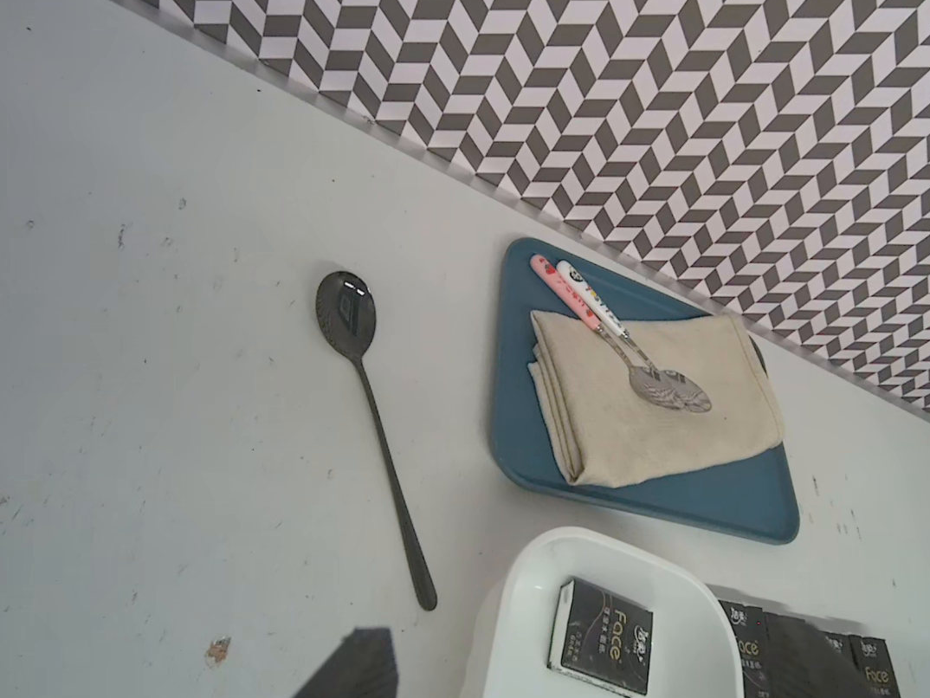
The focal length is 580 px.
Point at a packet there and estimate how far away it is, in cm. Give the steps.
Location: (602, 639)
Edges: (554, 619), (649, 656)
Size in the image = √((649 − 554)² + (656 − 619)²) = 102 px
True size ≈ 6.7 cm
Depth = focal length × true size ÷ size in the image = 580 × 6.7 ÷ 102 = 38.1 cm
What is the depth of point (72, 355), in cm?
31.4
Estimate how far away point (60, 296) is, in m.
0.325
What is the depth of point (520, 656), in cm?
35.2
